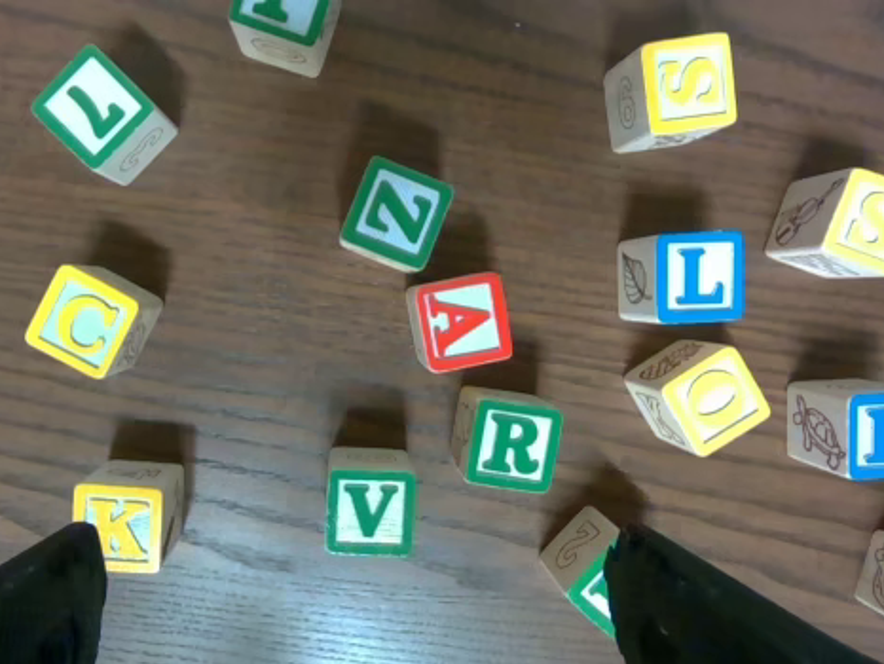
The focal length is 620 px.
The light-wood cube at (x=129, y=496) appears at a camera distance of 8.2 in.
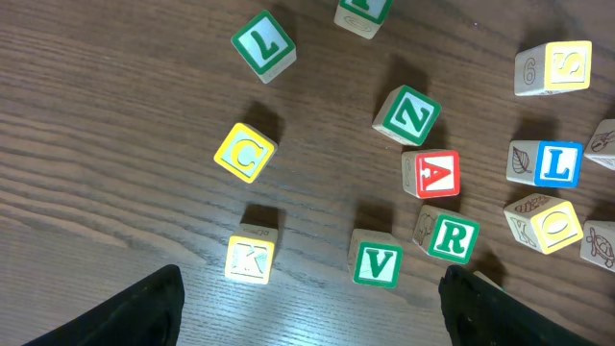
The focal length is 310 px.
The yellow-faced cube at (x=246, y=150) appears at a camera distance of 7.9 in.
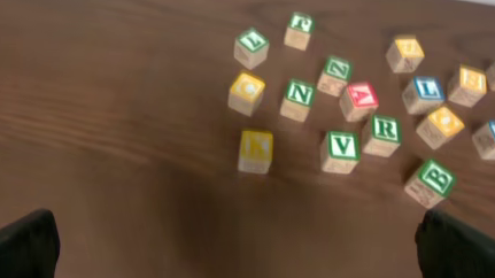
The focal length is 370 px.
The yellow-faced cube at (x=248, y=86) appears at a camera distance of 15.9 in.
